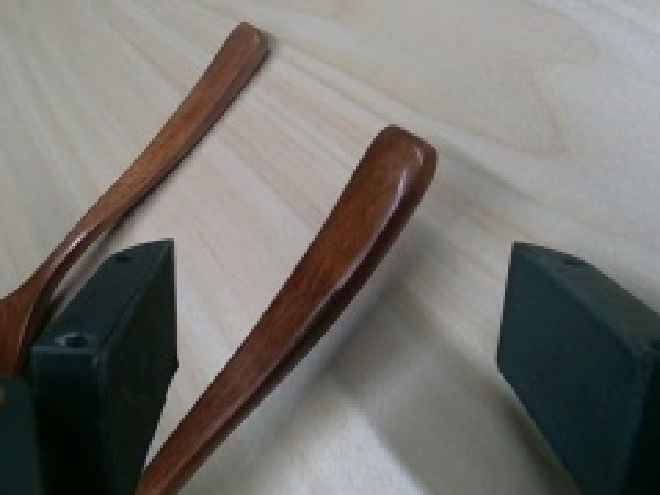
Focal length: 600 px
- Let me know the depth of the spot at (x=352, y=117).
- Measured from the camera, the spot at (x=352, y=117) is 15.9cm away.
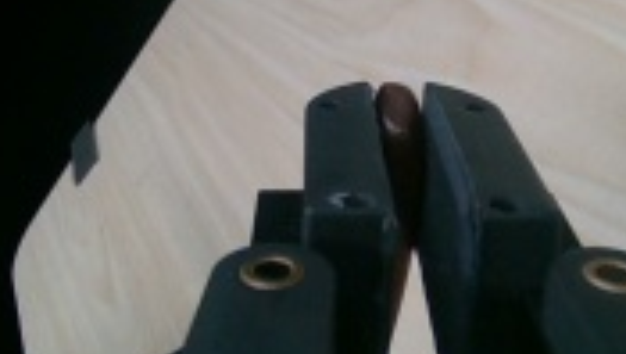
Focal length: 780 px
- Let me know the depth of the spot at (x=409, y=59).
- Measured from the camera, the spot at (x=409, y=59) is 27.0cm away.
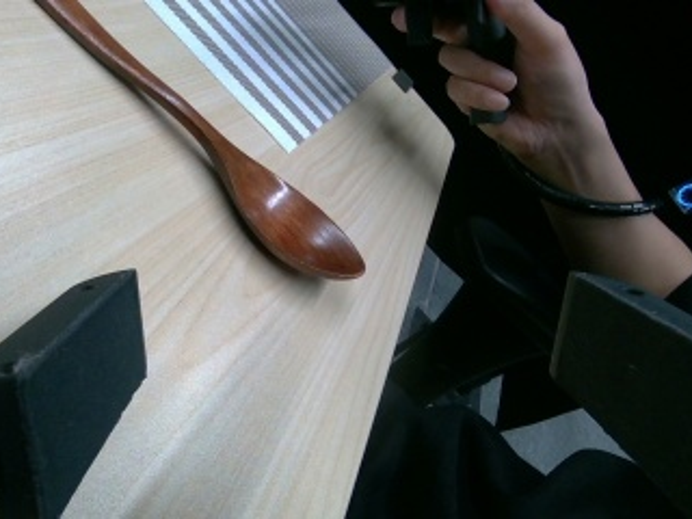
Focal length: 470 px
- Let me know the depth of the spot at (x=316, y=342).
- Measured from the camera, the spot at (x=316, y=342) is 17.6cm away.
